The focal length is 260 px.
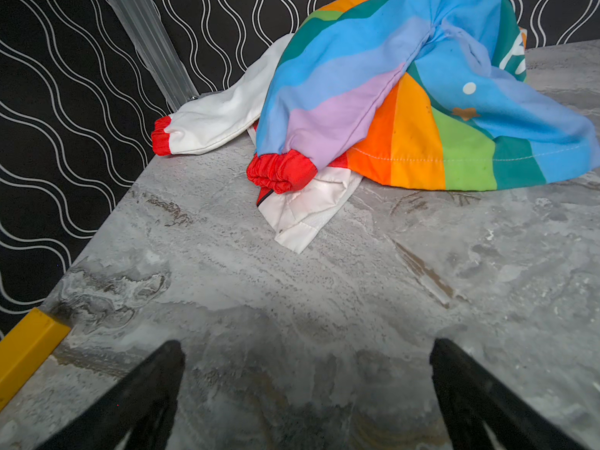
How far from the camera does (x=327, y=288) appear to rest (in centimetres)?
17.3

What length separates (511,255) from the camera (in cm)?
15.8

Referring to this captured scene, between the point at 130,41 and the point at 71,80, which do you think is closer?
the point at 71,80

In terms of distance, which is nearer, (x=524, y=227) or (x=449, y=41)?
(x=524, y=227)

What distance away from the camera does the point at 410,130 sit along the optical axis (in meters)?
0.19

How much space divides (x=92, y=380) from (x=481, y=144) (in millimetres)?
294

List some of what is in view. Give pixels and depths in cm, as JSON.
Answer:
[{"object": "jacket", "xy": [426, 112], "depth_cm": 18.8}]

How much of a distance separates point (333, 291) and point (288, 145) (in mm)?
96

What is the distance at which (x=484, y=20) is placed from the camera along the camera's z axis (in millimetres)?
208

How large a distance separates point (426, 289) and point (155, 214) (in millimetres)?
244

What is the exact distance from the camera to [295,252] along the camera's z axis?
196 millimetres

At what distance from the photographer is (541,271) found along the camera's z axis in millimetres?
149

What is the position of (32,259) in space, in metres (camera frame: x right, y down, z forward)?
(-0.263, 0.031, 0.267)

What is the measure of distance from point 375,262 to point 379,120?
4.24 inches

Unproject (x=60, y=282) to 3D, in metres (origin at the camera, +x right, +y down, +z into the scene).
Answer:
(-0.201, 0.045, 0.228)

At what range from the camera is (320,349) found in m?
0.15

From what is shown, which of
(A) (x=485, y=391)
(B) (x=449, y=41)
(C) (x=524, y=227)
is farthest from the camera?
(B) (x=449, y=41)

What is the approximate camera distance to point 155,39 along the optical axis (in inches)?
15.17
